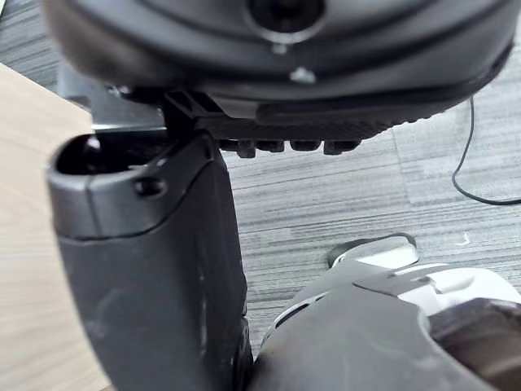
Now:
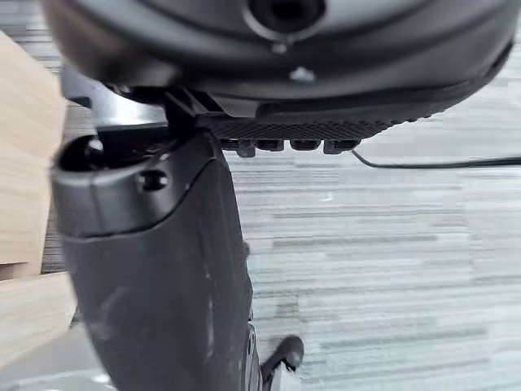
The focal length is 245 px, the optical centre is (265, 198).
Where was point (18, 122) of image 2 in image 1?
hidden
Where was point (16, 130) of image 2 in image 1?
hidden
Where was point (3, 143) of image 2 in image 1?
hidden
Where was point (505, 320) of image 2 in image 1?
out of view
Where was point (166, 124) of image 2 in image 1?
on the gripper
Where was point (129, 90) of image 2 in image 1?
on the gripper
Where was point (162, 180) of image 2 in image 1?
moved
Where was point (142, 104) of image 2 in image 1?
moved
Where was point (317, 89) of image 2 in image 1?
on the gripper
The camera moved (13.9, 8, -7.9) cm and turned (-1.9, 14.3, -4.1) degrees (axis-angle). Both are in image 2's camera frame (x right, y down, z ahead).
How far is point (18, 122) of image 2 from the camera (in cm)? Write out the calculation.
Match in image 1: hidden, so can't triangulate
Depth ~ 58.9 cm
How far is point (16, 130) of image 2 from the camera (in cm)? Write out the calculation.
Match in image 1: hidden, so can't triangulate
Depth ~ 58.8 cm
